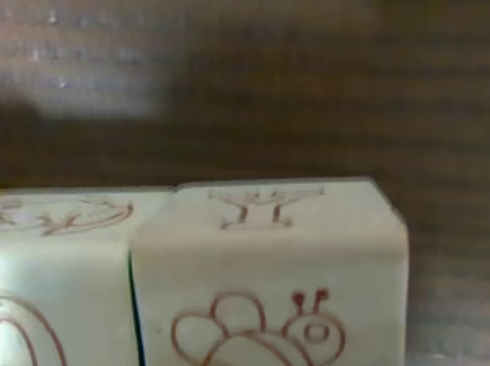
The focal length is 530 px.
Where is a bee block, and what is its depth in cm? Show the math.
Position in the image: (272, 259)
Edge pixels: (142, 323), (404, 315)
Size in pixels = √((404 - 142)² + (323 - 315)²) = 262 px
Physical size ≈ 2.9 cm
Depth = focal length · physical size / size in pixels = 530 · 2.9 / 262 = 5.9 cm
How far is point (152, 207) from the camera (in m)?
0.072
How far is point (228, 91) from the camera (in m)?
0.081
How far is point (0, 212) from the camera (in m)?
0.073
